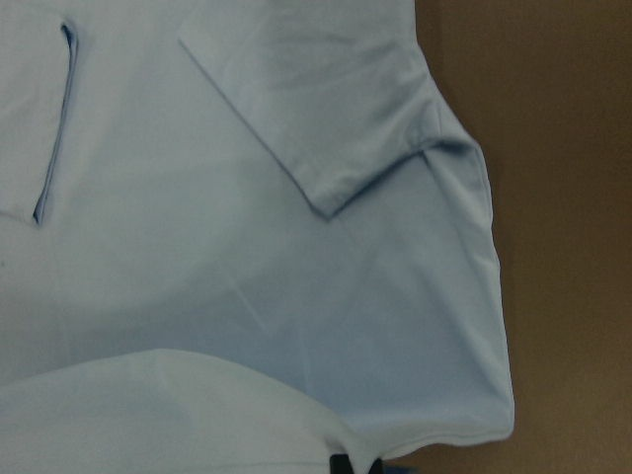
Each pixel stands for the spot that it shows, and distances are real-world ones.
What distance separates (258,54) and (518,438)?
31.5 centimetres

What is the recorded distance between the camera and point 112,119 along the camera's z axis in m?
0.380

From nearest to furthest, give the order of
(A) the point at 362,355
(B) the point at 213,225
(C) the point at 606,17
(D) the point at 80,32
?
(C) the point at 606,17
(A) the point at 362,355
(B) the point at 213,225
(D) the point at 80,32

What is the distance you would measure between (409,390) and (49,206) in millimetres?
341

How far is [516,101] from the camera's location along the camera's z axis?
27.4 centimetres

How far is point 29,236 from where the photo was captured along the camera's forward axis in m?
0.413

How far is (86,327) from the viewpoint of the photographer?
40.1 cm

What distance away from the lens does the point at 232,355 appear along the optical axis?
1.166 feet

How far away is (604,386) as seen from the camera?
0.275 meters

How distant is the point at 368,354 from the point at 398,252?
2.94 inches

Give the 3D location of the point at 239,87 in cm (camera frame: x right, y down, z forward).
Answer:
(-5.8, -11.0, 33.9)

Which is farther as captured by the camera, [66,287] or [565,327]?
[66,287]

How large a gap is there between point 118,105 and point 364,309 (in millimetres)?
260

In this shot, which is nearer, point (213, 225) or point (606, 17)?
point (606, 17)

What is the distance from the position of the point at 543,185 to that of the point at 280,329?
0.202 m

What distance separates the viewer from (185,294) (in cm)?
36.7

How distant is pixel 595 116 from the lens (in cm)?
26.2

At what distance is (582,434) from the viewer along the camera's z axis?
0.282 m

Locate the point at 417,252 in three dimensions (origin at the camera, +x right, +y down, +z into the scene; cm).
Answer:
(6.6, 1.1, 30.0)

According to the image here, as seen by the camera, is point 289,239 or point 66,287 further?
point 66,287

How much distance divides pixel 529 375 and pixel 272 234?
195 mm

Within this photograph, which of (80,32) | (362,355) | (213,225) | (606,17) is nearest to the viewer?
(606,17)

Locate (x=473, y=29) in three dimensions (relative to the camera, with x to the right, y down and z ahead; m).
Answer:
(0.096, -0.126, 0.279)
